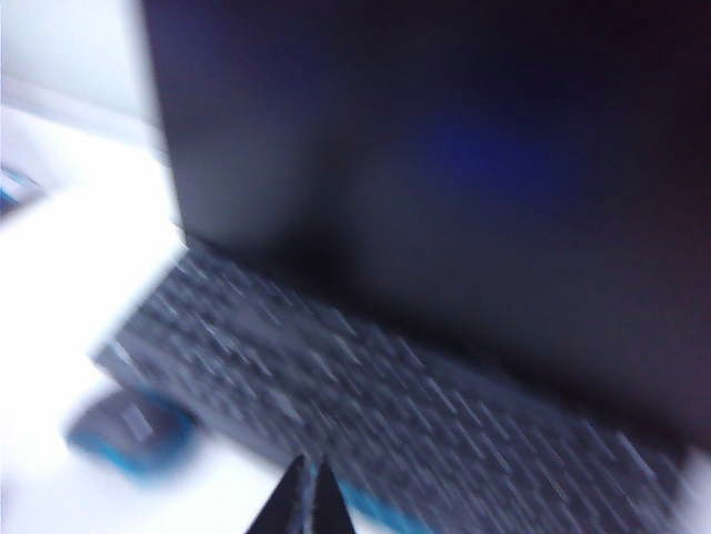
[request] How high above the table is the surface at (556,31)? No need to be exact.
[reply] Approximately 29 centimetres.
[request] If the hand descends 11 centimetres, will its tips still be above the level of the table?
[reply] Yes.
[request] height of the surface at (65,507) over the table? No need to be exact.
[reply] Approximately 0 centimetres.
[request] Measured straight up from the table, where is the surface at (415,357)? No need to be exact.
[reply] Approximately 5 centimetres.
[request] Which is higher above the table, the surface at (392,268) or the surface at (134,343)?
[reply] The surface at (392,268).
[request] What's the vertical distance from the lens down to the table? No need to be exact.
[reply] Approximately 36 centimetres.
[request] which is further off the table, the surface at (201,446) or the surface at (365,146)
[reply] The surface at (365,146).
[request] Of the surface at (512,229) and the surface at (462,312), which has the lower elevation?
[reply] The surface at (462,312).
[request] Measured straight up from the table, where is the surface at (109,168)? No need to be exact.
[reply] Approximately 3 centimetres.
